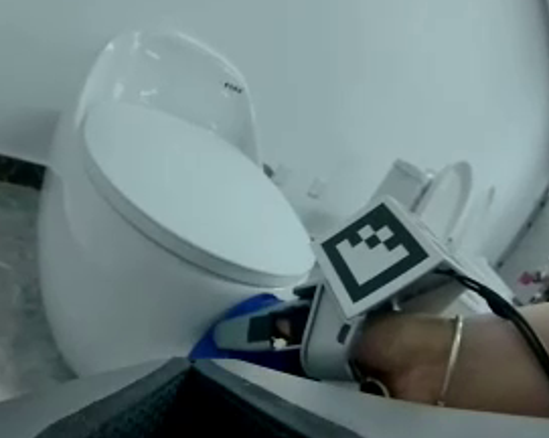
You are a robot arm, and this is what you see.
The spot at pixel x=410, y=167 appears at a camera distance of 1.301m.
As the crow flies, the spot at pixel x=31, y=163 to the spot at pixel x=276, y=23 is 0.957m.
Measured from the camera, the spot at pixel x=276, y=23 is 0.973m away.
Of the spot at pixel x=106, y=1 and the spot at pixel x=310, y=71, the lower depth value goes to the spot at pixel x=106, y=1.
Along the camera's viewing axis, the spot at pixel x=31, y=163 is 0.744m out.
The direct distance between the spot at pixel x=410, y=167 and the spot at pixel x=379, y=41 works out to 0.553m.
The distance from the camera to the spot at pixel x=193, y=96 comes out to 0.634m.
The spot at pixel x=379, y=41 lies at roughly 1.255m from the camera.
